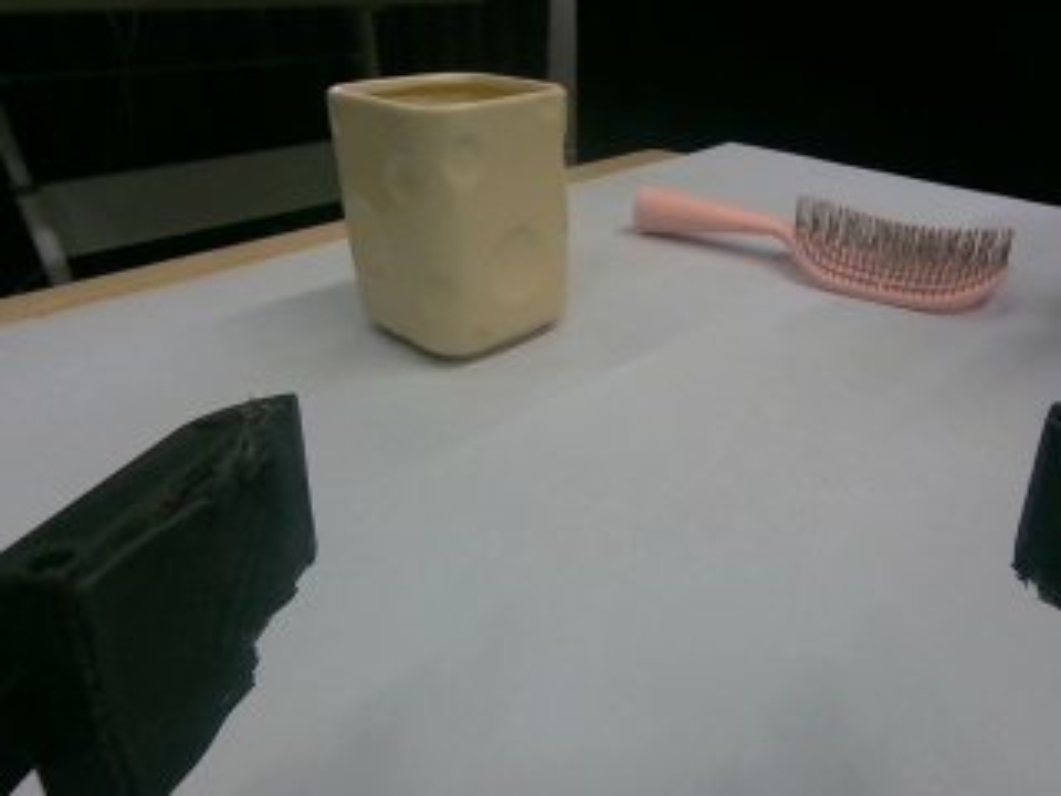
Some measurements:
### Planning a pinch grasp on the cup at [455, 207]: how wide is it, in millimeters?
About 98 millimeters across.

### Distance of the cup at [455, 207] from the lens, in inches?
The camera is 11.1 inches from the cup at [455, 207].

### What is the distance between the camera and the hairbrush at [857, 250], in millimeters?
Estimated at 414 millimeters.

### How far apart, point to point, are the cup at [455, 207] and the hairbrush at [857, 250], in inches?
Somewhere around 9.6 inches.

